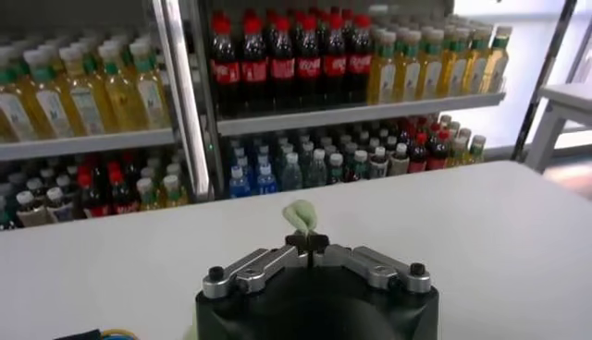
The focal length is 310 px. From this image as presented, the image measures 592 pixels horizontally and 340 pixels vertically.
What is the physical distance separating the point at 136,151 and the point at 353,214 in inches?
32.74

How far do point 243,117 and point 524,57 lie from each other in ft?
5.593

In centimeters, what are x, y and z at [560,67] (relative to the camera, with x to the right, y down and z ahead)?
(150.0, -60.9, 175.3)

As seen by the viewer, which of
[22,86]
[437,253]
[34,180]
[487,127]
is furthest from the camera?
[487,127]

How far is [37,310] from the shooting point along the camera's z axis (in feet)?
0.798

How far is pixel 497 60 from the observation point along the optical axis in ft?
2.929

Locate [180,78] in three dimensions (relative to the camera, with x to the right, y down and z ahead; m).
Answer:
(-0.245, -0.197, 0.630)

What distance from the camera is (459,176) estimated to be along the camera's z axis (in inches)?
16.20

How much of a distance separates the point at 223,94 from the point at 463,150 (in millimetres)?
774

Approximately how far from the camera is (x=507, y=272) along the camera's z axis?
27.2 centimetres

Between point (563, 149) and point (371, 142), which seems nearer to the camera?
point (371, 142)

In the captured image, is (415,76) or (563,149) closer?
(415,76)

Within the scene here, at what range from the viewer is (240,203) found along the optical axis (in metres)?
0.359

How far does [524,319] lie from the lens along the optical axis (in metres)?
0.233

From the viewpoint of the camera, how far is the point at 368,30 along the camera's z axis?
0.789 meters

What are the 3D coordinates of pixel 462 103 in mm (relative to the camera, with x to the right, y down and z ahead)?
(492, -211, 925)

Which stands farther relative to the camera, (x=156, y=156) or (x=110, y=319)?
(x=156, y=156)

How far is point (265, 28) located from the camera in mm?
771

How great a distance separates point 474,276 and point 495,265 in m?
0.027

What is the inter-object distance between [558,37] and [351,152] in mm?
610

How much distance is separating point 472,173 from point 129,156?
88.4cm

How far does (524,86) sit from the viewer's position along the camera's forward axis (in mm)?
1757

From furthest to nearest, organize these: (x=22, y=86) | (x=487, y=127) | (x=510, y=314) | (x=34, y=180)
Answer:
(x=487, y=127)
(x=34, y=180)
(x=22, y=86)
(x=510, y=314)
